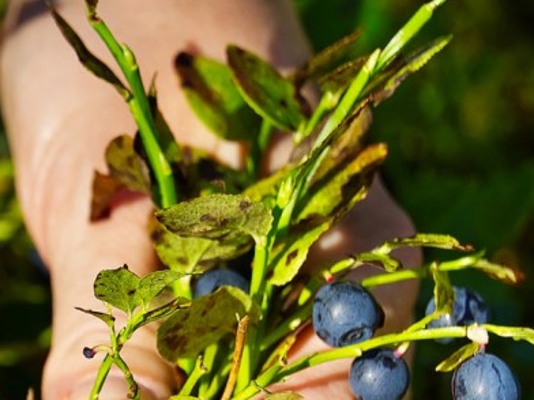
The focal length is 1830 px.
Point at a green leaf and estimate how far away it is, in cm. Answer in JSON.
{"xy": [218, 217], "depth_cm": 22.4}
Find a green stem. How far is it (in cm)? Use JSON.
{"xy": [140, 113], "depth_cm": 24.3}
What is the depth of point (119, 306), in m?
0.225
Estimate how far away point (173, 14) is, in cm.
32.2
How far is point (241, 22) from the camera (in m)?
0.324
